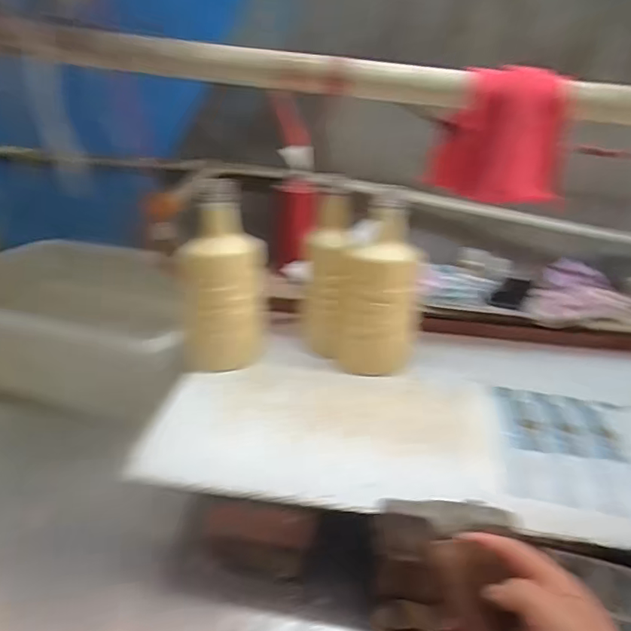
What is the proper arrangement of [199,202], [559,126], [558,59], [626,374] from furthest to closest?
[626,374] > [558,59] > [199,202] > [559,126]

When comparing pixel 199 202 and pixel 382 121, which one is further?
pixel 382 121

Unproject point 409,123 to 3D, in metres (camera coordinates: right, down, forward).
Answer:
(0.161, -0.326, 0.838)

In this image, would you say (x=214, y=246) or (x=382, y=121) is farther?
(x=382, y=121)

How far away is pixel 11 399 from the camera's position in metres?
0.850

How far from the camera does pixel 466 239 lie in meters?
1.215

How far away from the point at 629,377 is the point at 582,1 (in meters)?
0.643

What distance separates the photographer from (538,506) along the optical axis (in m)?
0.502

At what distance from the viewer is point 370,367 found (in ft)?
2.343

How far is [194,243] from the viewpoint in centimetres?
65.6

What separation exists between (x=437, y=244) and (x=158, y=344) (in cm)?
60.4

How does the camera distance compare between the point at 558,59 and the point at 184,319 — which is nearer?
the point at 184,319

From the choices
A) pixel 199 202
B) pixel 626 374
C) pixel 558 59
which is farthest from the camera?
pixel 626 374

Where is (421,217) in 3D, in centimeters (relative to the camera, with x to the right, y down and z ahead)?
(27.5, -25.3, 127.7)

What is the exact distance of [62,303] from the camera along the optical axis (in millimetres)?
911

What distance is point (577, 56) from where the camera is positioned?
0.782 m

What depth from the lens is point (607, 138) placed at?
27.55 inches

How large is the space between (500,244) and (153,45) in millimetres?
826

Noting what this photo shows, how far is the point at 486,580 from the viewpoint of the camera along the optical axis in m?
0.372

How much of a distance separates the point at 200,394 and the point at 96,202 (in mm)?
469

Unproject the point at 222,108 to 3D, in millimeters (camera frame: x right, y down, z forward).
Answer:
(-171, -380, 902)

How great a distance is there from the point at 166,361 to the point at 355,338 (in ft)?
0.864

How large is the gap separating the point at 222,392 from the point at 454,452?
314mm
